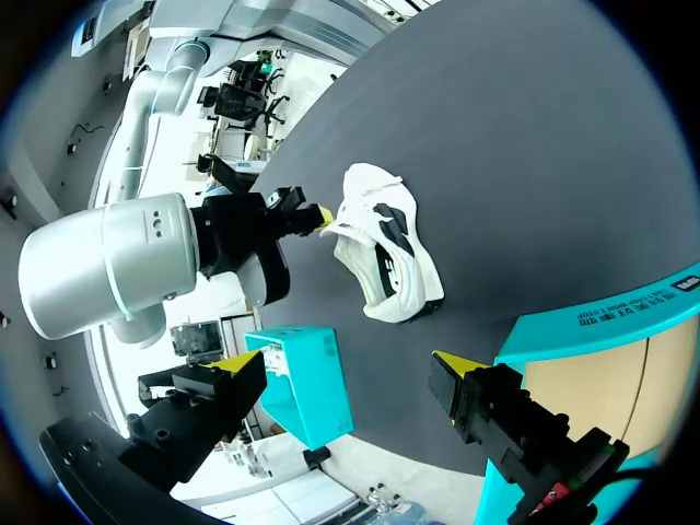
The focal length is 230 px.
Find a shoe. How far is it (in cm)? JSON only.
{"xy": [384, 245], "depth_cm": 30.7}
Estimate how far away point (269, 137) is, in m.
2.76
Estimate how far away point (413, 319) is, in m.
0.37
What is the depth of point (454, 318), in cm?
31.9
